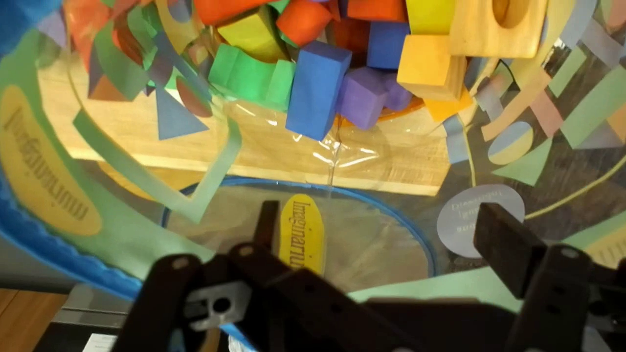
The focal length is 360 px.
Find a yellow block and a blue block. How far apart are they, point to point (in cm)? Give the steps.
Yellow block: at (248, 33), depth ≈ 30.3 cm
Blue block: at (324, 59), depth ≈ 28.9 cm
Offset across the image ≈ 6.9 cm
Depth offset = 30.3 - 28.9 = 1.4 cm
Distance = sqrt(offset across the image^2 + depth offset^2) = sqrt(6.9^2 + 1.4^2) = 7.0 cm
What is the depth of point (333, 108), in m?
0.32
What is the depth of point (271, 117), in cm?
39.9
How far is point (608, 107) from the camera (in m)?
0.21
